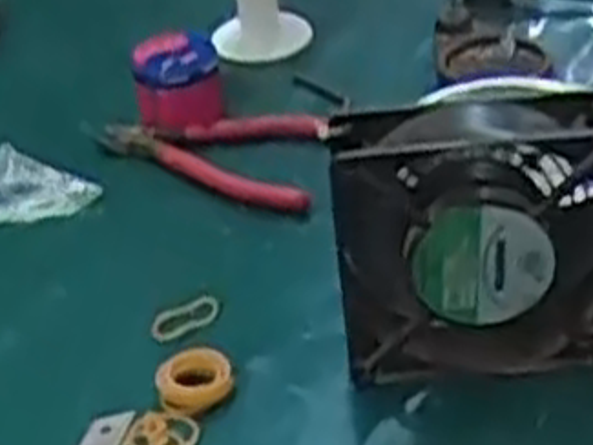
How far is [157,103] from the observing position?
0.78 meters

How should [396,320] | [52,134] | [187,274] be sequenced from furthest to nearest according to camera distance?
[52,134], [187,274], [396,320]

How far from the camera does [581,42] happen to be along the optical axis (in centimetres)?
81.5

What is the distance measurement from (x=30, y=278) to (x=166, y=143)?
0.428 ft

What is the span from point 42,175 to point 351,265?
0.24 meters

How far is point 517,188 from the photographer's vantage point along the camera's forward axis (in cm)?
55.3

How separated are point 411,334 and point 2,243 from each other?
0.25 meters

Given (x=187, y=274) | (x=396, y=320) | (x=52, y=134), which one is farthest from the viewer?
(x=52, y=134)

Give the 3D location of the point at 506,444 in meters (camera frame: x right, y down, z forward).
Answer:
(0.093, 0.098, 0.585)

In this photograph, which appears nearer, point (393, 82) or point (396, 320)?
point (396, 320)

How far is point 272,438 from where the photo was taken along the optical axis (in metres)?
0.57

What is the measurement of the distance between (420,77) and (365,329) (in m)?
0.28

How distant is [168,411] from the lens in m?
0.58

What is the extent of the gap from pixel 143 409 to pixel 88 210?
17.3 centimetres

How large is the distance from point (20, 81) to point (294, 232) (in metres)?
0.28

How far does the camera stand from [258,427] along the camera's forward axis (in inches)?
22.91

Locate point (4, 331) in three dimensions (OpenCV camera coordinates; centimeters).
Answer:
(-14.1, 5.2, 64.1)

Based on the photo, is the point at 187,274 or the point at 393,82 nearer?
the point at 187,274

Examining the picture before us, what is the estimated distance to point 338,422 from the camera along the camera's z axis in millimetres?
589

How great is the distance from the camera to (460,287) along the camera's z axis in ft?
1.82

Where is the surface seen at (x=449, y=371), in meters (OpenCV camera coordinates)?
(0.067, 0.065, 0.583)

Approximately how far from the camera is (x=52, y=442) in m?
0.58
